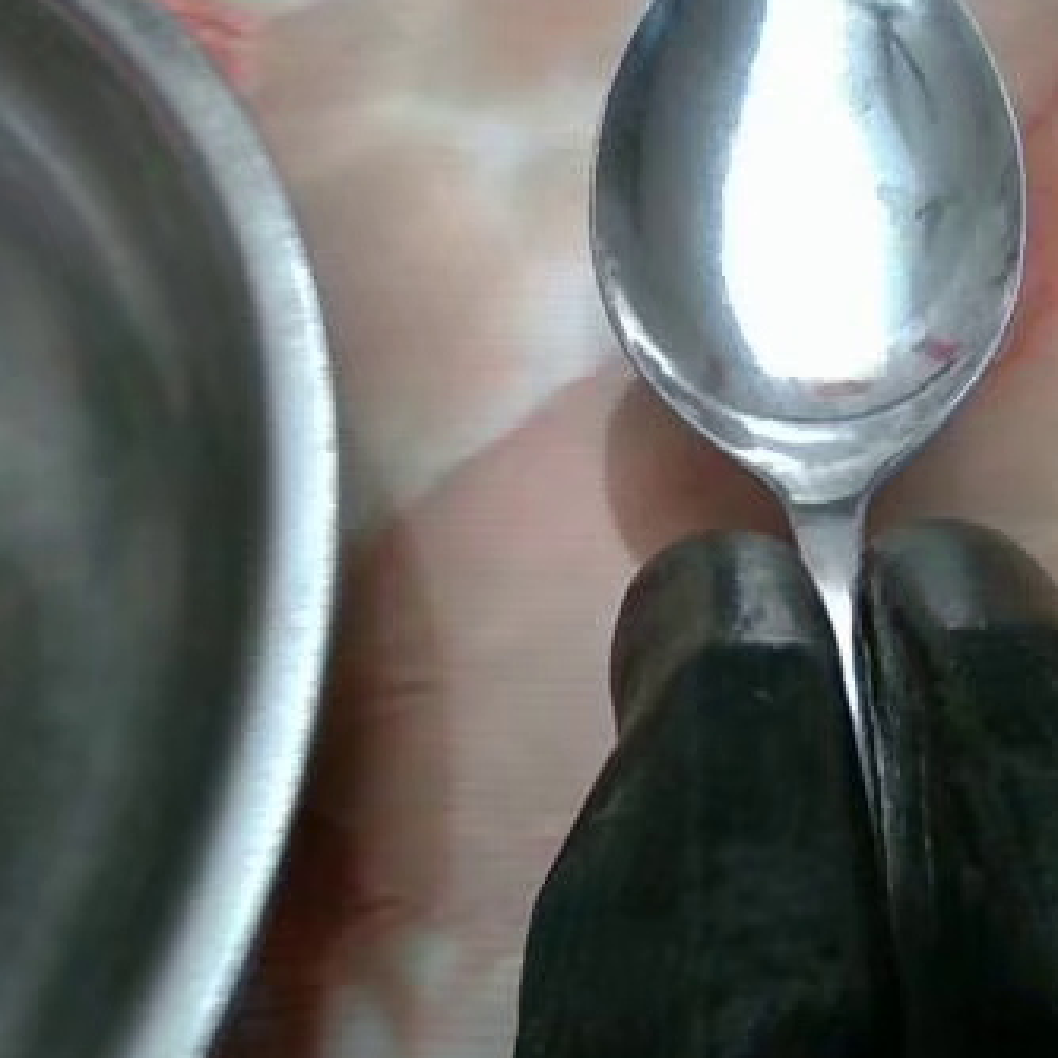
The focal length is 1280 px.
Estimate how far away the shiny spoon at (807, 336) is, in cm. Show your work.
True span ≈ 3.4 cm
Edge pixels: (600, 276), (971, 385)
Span in the image = √((971 - 600)² + (385 - 276)²) = 387 px
Depth = focal length · true span / span in the image = 1280 · 3.4 / 387 = 11.2 cm
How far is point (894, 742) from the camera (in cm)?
7.1
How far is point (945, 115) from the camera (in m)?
0.110
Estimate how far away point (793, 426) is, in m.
0.110
